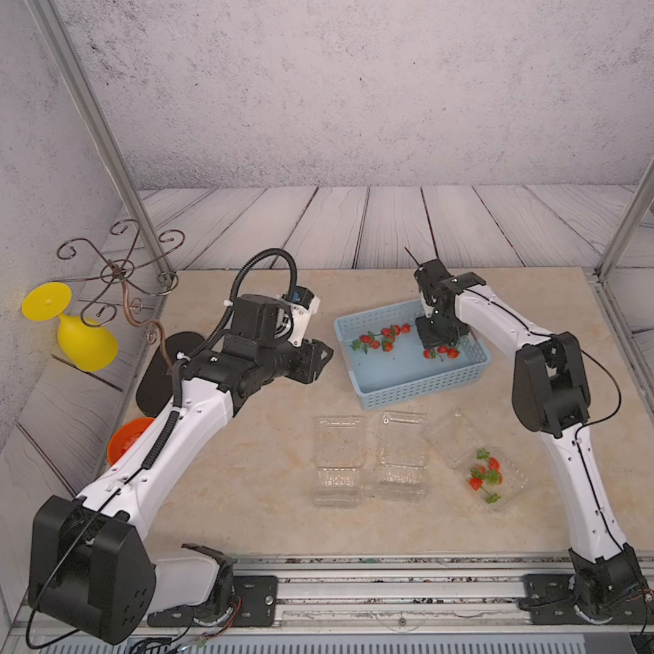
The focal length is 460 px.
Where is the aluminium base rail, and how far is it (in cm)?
(311, 590), 76.0 cm
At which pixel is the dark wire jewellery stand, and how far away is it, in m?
(121, 268), 0.802 m
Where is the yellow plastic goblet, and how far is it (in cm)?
(87, 343), 78.9 cm
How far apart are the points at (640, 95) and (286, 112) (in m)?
0.713
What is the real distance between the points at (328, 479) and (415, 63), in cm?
80.5
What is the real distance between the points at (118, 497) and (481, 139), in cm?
91.9
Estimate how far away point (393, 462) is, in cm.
89.9
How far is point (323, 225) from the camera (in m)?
1.159
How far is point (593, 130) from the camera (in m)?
0.975
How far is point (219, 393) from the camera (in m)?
0.544
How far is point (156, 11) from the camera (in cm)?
80.8
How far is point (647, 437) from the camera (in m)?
0.937
